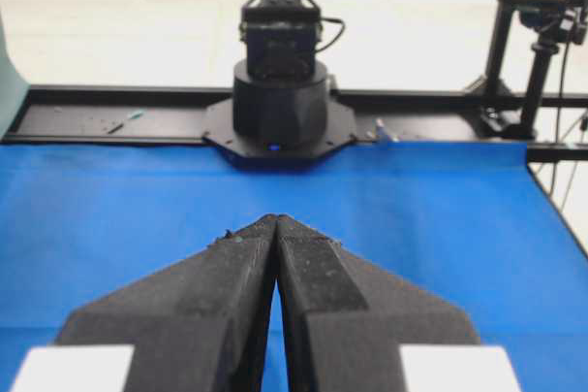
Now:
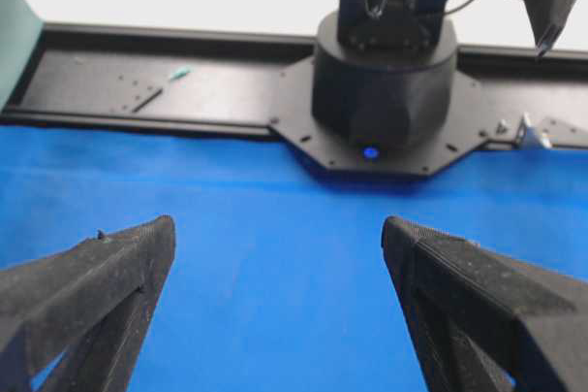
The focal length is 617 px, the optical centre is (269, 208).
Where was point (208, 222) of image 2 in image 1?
[162, 194]
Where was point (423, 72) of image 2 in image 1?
[305, 88]
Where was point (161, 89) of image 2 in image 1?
[122, 124]
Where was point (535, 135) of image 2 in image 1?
[386, 133]
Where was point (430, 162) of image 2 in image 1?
[315, 151]
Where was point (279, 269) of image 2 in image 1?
[212, 216]
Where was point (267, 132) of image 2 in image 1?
[202, 141]
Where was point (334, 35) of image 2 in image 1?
[245, 70]
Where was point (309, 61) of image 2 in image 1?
[228, 100]
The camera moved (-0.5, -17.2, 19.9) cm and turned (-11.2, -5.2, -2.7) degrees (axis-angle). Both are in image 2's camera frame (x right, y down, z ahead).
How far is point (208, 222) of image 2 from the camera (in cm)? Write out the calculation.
Match in image 1: (162, 194)
Lens distortion: small
With the camera's turn undone = (162, 194) rotated by (11.2, 5.2, 2.7) degrees = (221, 68)
Shift in y = 68 - 222 = -154 px
Pixels from centre = 68 - 208 = -140 px
Depth = (focal length × move down - pixels from centre × move ahead) / shift = (617 × (-17.2) - (-140) × 19.9) / (-154) = (-10612.4 - (-2786)) / (-154) = -7826.4 / (-154) = 50.8 cm
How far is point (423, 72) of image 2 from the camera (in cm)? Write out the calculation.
Match in image 1: (305, 88)
Lens distortion: small
With the camera's turn undone = (305, 88) rotated by (11.2, 5.2, 2.7) degrees = (375, -42)
Shift in y = -42 - 72 = -114 px
Pixels from centre = -42 - 208 = -250 px
Depth = (focal length × move down - pixels from centre × move ahead) / shift = (617 × (-17.2) - (-250) × 19.9) / (-114) = (-10612.4 - (-4975)) / (-114) = -5637.4 / (-114) = 49.5 cm
